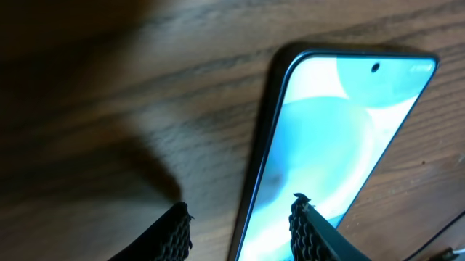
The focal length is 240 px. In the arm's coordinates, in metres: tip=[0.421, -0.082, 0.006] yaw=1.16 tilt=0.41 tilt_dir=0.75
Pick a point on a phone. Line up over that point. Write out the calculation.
Phone: pixel (347, 91)
Spot straight below the gripper: (219, 188)
Gap right in the picture: about 0.048 m
Gap up in the picture: about 0.045 m
Picture right, in the arm's axes = (cos(yaw), sin(yaw)) = (cos(1.16), sin(1.16)) = (0.399, 0.917)
Picture up, in the arm's axes = (-sin(yaw), cos(yaw)) = (-0.917, 0.399)
Move = gap right * picture right + gap up * picture up = 0.048 * (0.399, 0.917) + 0.045 * (-0.917, 0.399) = (-0.022, 0.062) m
New position = tip + move = (0.421, -0.082) + (-0.022, 0.062) = (0.399, -0.020) m
Distance to move = sqrt((-0.022)^2 + 0.062^2) = 0.066 m
Lined up before the move (within 0.02 m)? 0.066 >= 0.02, so no
